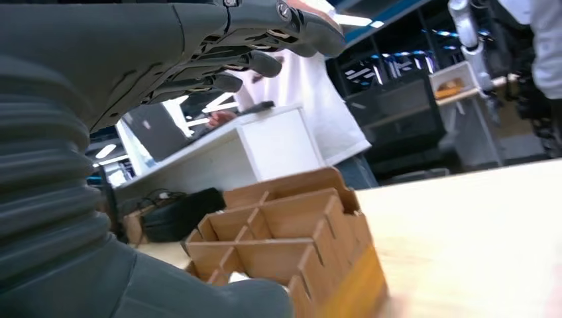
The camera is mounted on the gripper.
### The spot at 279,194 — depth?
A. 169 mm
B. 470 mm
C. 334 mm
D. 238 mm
C

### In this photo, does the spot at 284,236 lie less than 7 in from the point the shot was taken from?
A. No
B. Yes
A

